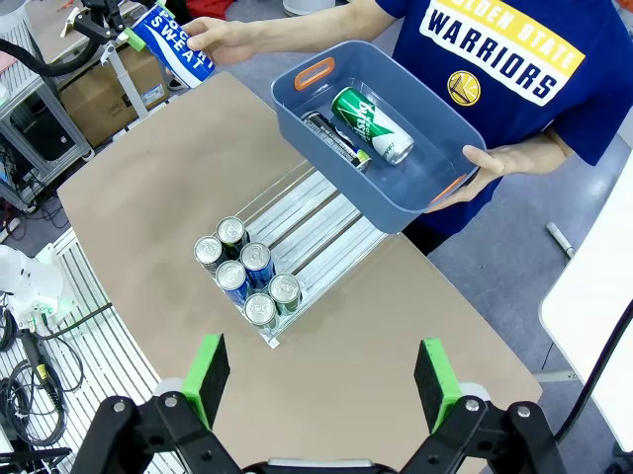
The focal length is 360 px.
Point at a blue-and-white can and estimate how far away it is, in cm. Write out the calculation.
Position in the image: (255, 259)
Opposite edges: (246, 270), (271, 258)
Apparent size = sqrt((271 - 246)**2 + (270 - 258)**2) = 28 px
Actual size ~ 4.7 cm
Distance = focal length * actual size / apparent size = 360 * 4.7 / 28 = 60.4 cm
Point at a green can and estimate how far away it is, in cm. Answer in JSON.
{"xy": [352, 108], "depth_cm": 51.0}
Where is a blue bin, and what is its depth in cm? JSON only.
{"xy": [427, 177], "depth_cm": 53.0}
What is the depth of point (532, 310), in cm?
166.5
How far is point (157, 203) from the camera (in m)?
0.780
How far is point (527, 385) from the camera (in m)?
0.666
